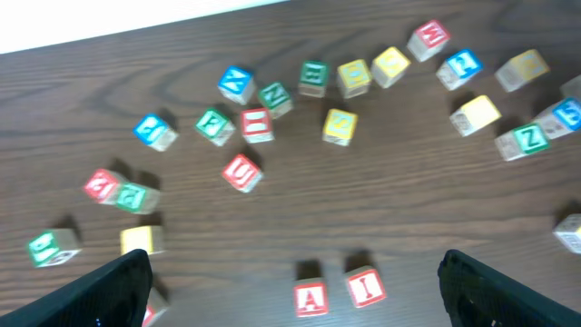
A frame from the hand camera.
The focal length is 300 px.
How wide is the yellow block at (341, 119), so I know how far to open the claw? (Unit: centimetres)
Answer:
approximately 3.2cm
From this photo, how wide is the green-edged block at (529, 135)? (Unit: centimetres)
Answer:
approximately 2.9cm
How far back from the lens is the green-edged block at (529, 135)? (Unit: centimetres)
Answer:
approximately 31.2cm
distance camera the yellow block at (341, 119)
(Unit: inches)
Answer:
approximately 12.8in
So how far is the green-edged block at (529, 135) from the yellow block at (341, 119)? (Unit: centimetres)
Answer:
approximately 20.0cm
